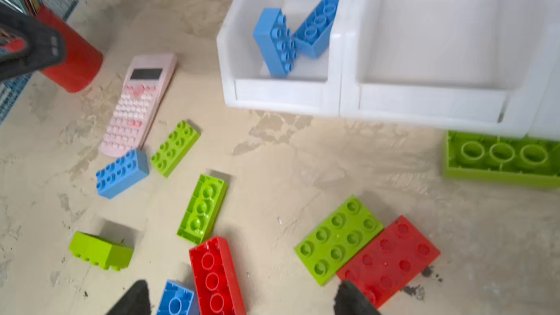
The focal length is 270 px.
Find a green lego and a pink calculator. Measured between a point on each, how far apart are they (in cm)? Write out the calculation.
Green lego: pixel (350, 226), depth ≈ 20.8 cm
Pink calculator: pixel (149, 73), depth ≈ 39.8 cm
Gap in the image plane ≈ 26.9 cm
Depth gap = 39.8 - 20.8 = 19.0 cm
Straight-line distance = √(gap in the image plane² + depth gap²) = √(26.9² + 19.0²) = 32.9 cm
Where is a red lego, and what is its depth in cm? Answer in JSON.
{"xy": [398, 253], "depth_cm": 18.9}
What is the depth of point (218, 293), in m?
0.224
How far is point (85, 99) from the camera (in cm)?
47.2
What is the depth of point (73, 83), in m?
0.477
